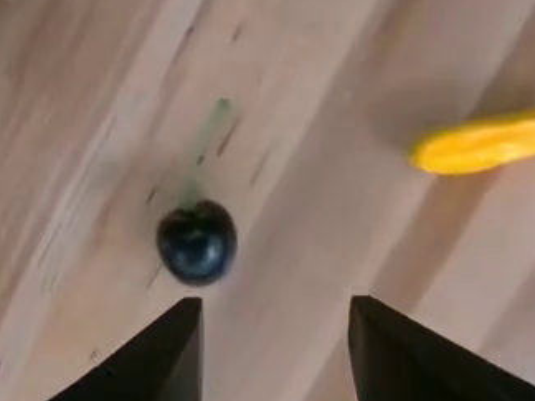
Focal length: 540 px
To get my fingers lined up with the dark cherry at (195, 228), which way and how far do I move sideways? -> Left: 2 cm
How far away along the pointing direction is the dark cherry at (195, 228) from the gripper fingertips? -> 5 cm
